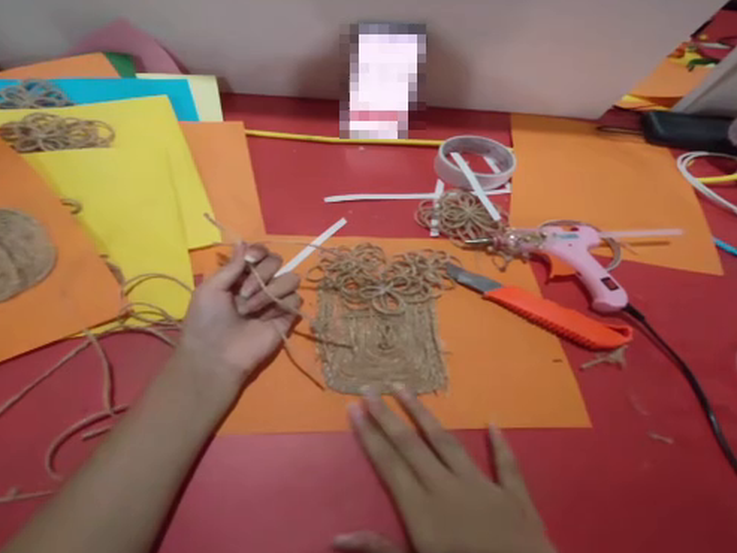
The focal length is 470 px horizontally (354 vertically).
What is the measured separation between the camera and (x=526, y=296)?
423mm

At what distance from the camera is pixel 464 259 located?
1.457 ft

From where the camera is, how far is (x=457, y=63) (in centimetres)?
50.8

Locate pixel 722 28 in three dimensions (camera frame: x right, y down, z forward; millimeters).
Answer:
(680, -622, 809)

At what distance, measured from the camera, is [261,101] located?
1.828 feet

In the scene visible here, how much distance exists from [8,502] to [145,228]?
245 mm

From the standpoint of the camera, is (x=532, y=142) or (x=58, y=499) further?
(x=532, y=142)

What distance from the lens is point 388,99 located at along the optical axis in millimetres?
517

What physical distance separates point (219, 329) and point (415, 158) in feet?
1.087

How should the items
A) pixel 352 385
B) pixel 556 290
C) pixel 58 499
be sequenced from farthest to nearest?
pixel 556 290
pixel 352 385
pixel 58 499

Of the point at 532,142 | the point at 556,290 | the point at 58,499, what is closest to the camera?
the point at 58,499

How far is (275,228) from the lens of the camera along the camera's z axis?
44.8 centimetres

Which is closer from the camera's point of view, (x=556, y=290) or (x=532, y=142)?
(x=556, y=290)

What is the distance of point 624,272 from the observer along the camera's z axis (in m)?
0.467

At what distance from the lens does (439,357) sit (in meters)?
0.387

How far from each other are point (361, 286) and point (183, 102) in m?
0.326

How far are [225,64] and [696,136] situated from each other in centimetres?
60.0

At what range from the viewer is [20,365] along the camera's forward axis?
0.345 metres

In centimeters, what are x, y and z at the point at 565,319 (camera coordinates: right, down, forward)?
(16.4, 4.5, 40.9)

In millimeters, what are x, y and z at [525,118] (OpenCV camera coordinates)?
(215, -283, 601)

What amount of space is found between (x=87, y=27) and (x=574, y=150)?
595 millimetres

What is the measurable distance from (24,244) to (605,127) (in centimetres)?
69.3
